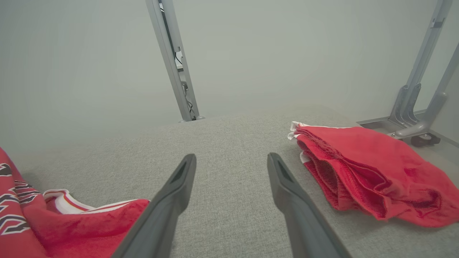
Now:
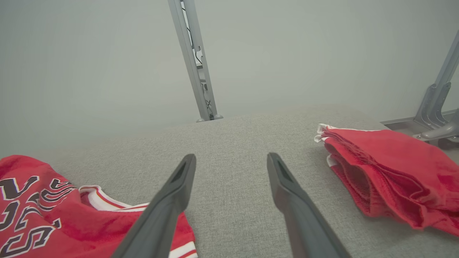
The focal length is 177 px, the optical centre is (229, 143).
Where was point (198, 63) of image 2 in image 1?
[178, 66]
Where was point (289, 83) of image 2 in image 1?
[270, 85]
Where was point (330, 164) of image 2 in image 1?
[303, 160]
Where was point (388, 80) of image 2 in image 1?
[363, 82]
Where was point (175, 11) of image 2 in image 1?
[154, 13]
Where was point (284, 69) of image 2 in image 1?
[265, 71]
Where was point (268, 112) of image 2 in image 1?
[247, 112]
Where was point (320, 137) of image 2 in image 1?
[293, 135]
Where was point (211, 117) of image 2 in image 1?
[194, 119]
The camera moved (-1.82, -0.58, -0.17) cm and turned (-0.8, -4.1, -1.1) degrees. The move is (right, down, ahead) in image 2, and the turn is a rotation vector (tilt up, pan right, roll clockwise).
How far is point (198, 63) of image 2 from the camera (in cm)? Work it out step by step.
In image 1: (178, 66)
Lens distortion: small
Without the rotation = (178, 66) rotated by (0.8, 4.1, 1.1) degrees = (193, 64)
Shift in x = 193 - 198 = -5 px, too small to triangulate
Depth ≈ 63.9 cm
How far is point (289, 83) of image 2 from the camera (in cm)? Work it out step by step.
In image 1: (270, 85)
Lens distortion: small
Without the rotation = (270, 85) rotated by (0.8, 4.1, 1.1) degrees = (285, 82)
Shift in x = 285 - 289 = -4 px, too small to triangulate
Depth ≈ 69.2 cm
